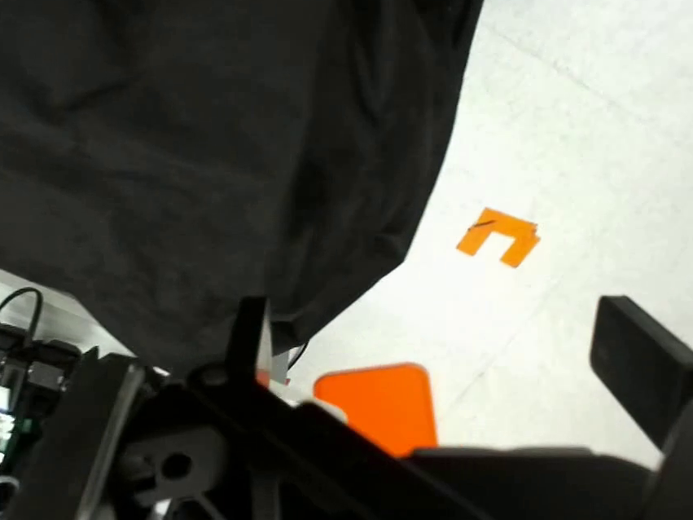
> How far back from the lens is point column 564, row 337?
Approximately 153.4 cm
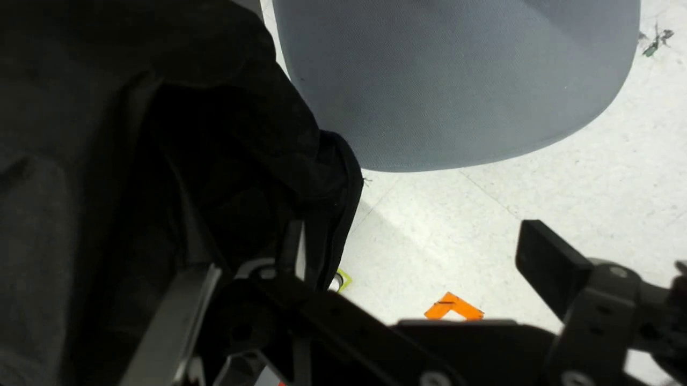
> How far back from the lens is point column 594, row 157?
Approximately 106.1 cm
